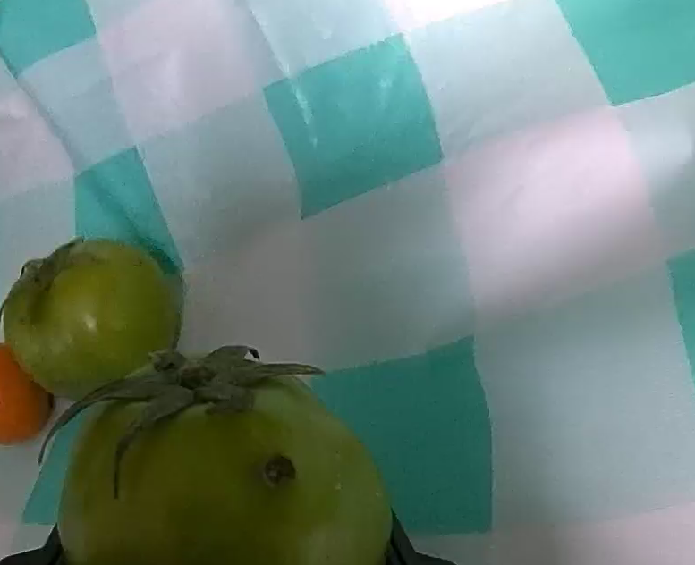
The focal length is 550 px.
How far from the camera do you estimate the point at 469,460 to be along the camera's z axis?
0.13 metres

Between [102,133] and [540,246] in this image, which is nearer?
[540,246]

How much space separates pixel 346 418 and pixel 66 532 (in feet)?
0.30

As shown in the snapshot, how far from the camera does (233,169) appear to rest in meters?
0.21

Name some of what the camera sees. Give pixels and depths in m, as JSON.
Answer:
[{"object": "orange", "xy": [2, 394], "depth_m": 0.182}, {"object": "large green tomato", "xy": [226, 540], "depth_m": 0.069}]

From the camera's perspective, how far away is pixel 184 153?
0.679 feet

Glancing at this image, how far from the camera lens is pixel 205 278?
215mm

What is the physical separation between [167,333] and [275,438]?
0.12 m

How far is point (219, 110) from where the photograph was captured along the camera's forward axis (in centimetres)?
20.1

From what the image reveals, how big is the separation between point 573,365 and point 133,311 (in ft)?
0.45

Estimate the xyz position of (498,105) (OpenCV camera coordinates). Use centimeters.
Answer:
(5.1, -5.8, 16.9)

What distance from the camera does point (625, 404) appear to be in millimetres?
112

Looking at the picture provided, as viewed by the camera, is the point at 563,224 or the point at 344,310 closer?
the point at 563,224

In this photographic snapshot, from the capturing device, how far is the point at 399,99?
0.19 meters

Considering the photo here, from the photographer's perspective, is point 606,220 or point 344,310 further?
point 344,310

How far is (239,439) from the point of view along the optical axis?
7.5cm

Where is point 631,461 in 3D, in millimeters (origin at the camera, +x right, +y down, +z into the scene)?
(66, 36, 109)
